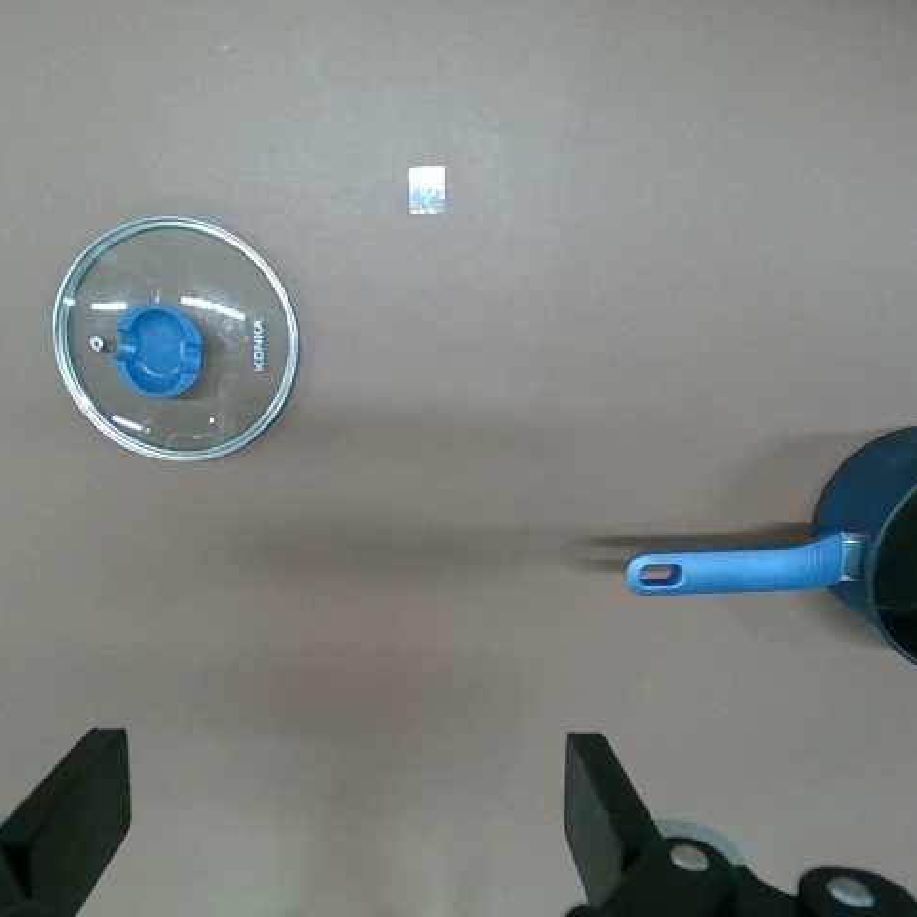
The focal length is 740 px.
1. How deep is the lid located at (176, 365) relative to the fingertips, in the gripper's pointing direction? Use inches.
13.2 inches
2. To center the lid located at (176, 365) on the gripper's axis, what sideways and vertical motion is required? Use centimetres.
Left by 13.6 centimetres, up by 10.0 centimetres
